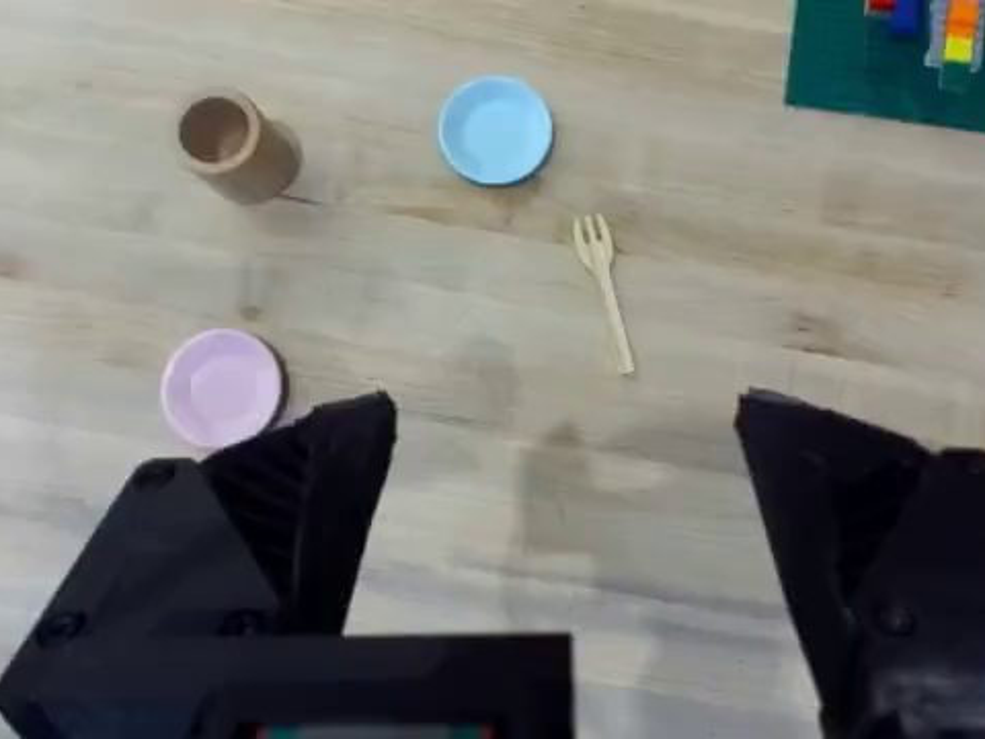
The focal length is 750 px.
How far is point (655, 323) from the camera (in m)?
0.515
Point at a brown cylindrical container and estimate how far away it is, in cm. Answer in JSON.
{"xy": [239, 146], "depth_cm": 50.8}
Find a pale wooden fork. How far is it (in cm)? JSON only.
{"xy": [596, 245], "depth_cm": 51.6}
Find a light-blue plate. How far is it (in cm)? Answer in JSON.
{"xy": [495, 120], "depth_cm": 52.9}
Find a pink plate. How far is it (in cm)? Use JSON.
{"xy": [220, 386], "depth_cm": 50.2}
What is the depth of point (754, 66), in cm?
54.0
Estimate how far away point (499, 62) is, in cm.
54.0
